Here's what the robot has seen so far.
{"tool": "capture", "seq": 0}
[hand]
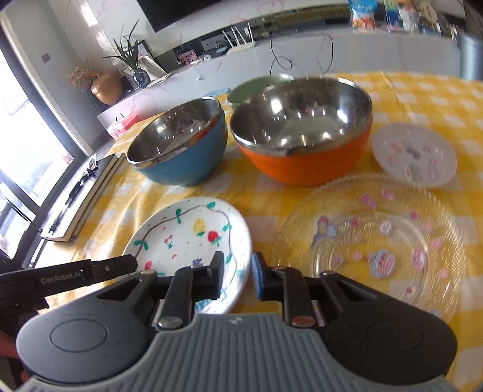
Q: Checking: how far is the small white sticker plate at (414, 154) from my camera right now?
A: about 6.8 in
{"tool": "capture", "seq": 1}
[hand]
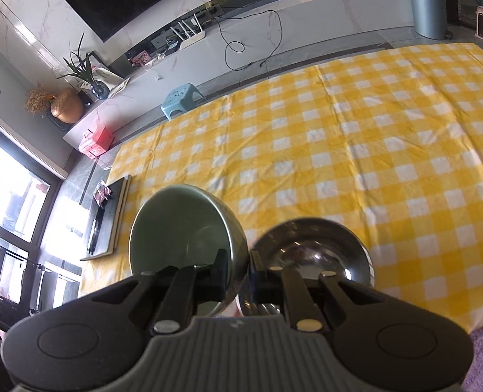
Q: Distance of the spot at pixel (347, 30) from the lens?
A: about 44.9 in
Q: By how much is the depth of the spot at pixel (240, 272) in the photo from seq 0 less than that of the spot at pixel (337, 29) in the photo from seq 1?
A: 39.3 in
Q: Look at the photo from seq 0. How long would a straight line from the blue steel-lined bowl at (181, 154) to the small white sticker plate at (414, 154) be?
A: about 9.1 in
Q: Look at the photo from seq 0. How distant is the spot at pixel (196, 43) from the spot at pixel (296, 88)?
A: about 65.8 in
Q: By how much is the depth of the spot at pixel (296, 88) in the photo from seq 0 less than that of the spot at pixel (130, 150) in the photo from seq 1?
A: 18.3 in
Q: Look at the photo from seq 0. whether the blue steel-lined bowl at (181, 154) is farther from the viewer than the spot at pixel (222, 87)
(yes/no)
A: no
